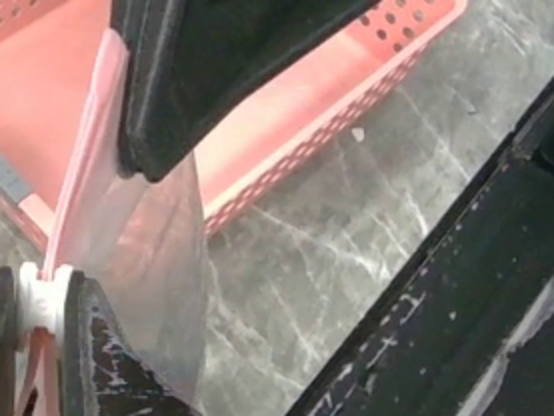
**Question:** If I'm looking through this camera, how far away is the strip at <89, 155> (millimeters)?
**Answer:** 161

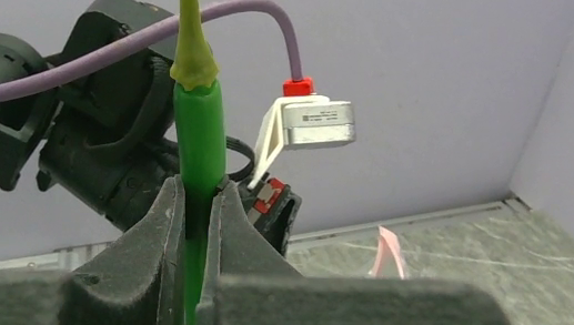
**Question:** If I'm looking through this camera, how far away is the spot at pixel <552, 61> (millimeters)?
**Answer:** 812

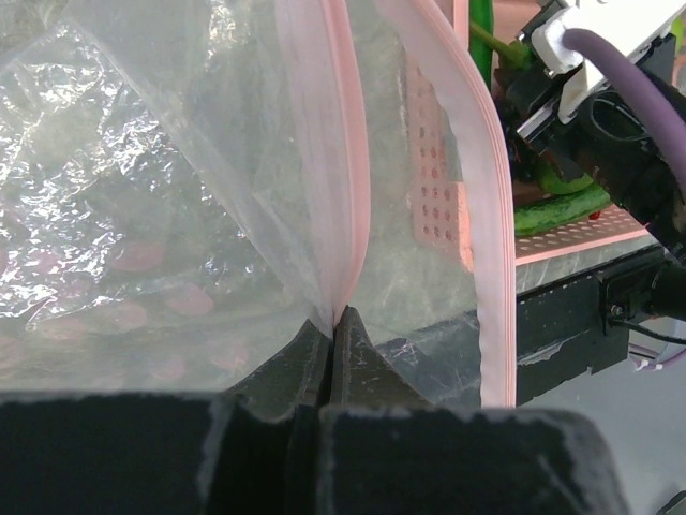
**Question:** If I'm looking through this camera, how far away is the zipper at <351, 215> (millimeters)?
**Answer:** 143

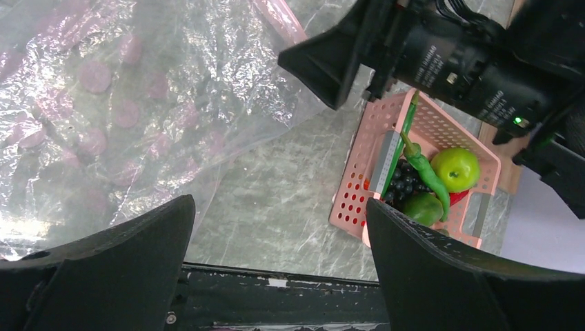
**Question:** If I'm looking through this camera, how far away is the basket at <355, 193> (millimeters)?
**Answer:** 398

